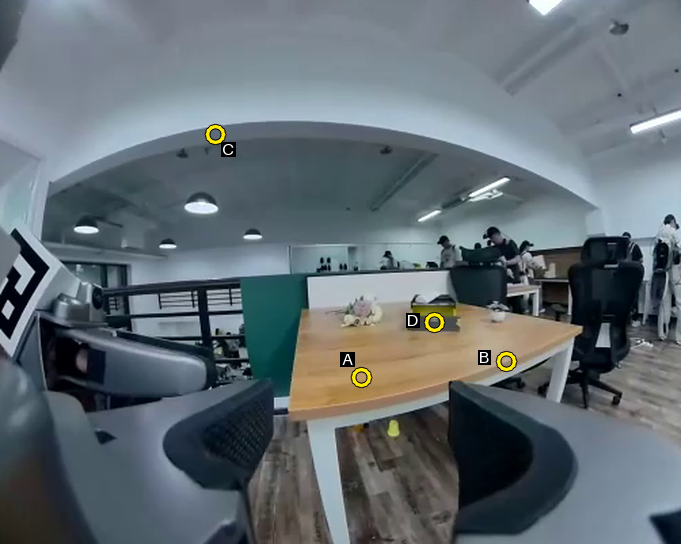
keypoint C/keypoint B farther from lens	Keypoint C.
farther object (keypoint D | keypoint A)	Keypoint D.
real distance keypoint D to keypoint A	0.4 m.
